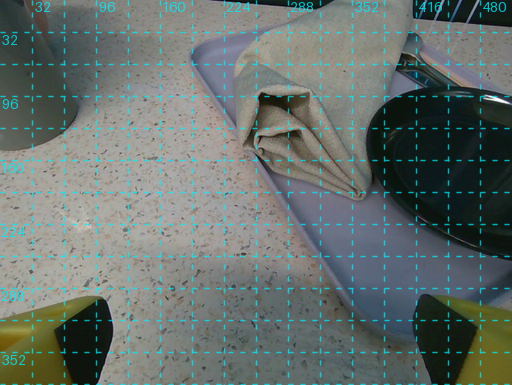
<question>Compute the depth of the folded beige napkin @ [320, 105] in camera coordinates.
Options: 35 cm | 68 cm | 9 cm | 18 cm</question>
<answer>18 cm</answer>
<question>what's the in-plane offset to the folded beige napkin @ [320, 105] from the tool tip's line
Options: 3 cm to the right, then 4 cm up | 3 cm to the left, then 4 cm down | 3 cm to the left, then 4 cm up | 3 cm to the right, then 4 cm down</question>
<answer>3 cm to the right, then 4 cm up</answer>
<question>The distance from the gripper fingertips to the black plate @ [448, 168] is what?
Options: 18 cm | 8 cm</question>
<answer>18 cm</answer>
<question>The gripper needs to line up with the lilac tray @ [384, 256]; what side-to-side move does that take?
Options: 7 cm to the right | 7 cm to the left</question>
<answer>7 cm to the right</answer>
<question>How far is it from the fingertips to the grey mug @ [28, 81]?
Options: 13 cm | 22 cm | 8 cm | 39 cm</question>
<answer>22 cm</answer>
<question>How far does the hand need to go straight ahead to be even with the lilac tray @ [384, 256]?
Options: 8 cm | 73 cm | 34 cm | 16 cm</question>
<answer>8 cm</answer>
